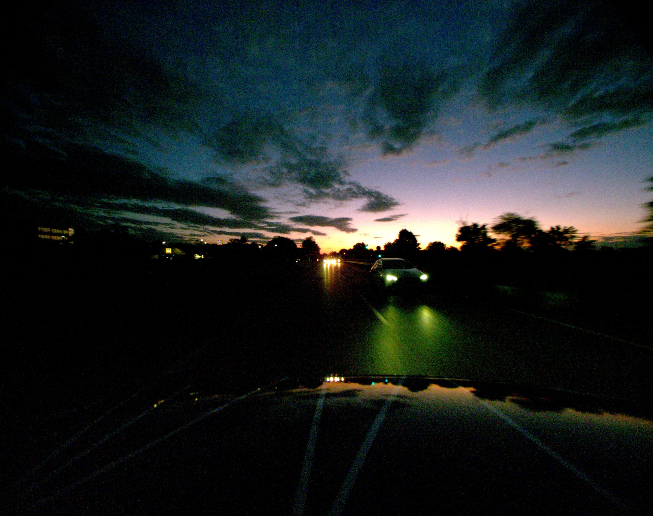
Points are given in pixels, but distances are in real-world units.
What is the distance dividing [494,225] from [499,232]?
1.14 meters

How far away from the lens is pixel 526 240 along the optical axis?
25.5 m

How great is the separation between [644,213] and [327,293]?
2169 cm

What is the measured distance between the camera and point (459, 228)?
34177 millimetres

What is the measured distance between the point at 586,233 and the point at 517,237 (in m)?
73.5

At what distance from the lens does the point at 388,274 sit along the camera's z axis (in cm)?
1103

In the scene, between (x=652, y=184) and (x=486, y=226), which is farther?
(x=486, y=226)

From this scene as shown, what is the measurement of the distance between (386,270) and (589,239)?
9813cm

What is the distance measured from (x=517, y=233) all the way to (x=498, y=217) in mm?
2693

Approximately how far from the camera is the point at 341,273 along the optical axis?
22904mm

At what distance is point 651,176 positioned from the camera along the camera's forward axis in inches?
556

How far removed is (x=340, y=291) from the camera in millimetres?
11088

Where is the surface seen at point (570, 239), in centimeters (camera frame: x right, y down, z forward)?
(7924, -675, 7468)

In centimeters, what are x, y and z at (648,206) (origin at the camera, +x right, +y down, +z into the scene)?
(2110, -354, 1510)

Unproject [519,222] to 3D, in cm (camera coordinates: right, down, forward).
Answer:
(2140, -426, 2565)

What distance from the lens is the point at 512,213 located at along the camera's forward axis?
26.7 m

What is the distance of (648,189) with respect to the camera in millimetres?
14095

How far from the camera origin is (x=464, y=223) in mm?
32987

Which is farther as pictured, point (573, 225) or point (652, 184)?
point (573, 225)

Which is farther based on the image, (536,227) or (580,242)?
(580,242)

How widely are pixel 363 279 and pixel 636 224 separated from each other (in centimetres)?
1854

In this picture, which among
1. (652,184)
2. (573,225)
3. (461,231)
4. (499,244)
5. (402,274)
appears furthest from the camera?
(573,225)

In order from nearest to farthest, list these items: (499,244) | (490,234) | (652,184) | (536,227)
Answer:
(652,184)
(536,227)
(499,244)
(490,234)
